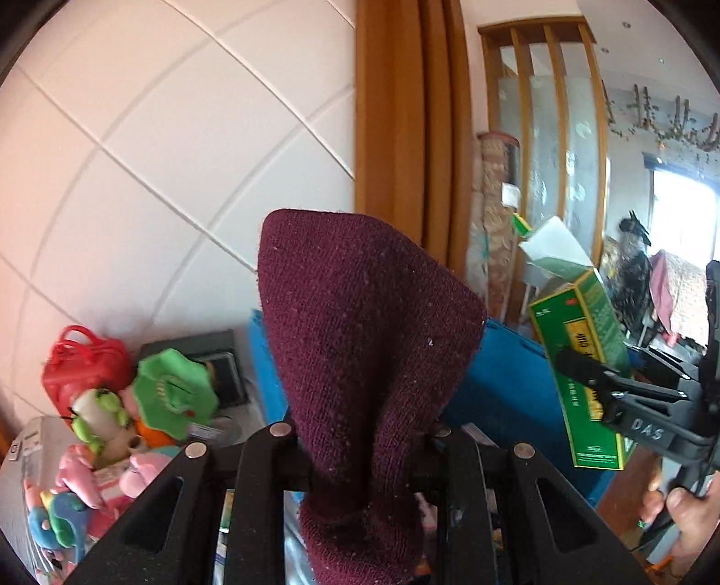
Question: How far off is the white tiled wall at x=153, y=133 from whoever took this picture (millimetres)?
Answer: Around 474 millimetres

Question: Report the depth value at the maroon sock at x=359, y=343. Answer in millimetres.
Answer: Around 78 millimetres

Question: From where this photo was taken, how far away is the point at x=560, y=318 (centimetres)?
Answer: Around 14.9 centimetres

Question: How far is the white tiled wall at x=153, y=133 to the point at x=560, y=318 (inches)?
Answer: Around 32.9 inches

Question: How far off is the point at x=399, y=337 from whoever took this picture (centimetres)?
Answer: Around 8.3 centimetres

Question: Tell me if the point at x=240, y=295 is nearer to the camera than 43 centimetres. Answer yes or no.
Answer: No

